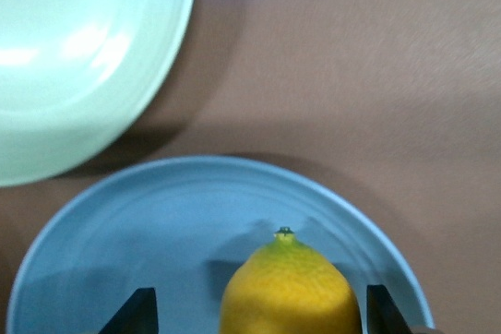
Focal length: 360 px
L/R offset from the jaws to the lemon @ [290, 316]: right: 0.5 inches
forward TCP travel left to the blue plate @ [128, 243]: 0.4 inches
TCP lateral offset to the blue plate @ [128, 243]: left: 2.6 inches
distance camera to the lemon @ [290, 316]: 4.9 inches
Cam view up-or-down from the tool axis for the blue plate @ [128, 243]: up
